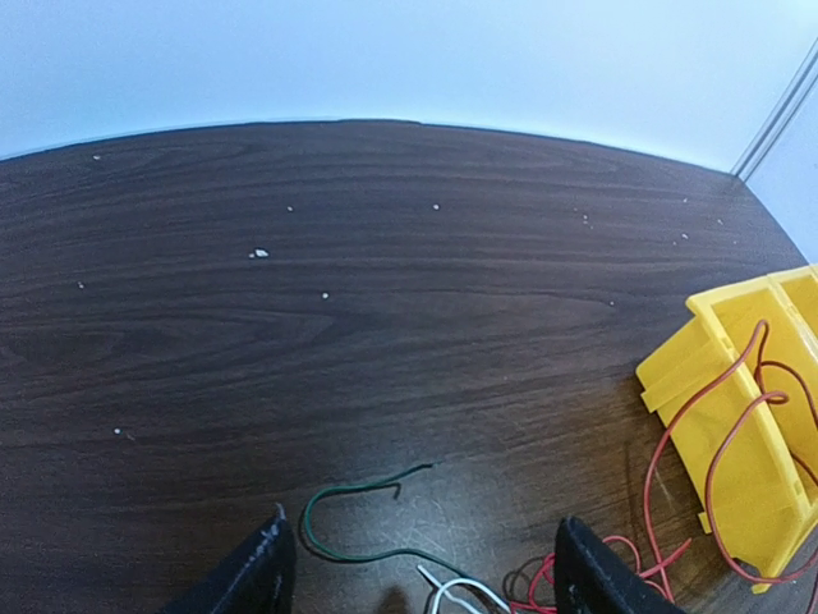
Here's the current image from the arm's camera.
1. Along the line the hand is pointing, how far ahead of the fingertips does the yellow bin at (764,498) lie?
roughly 2.1 in
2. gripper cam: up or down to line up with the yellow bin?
down
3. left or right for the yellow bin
right
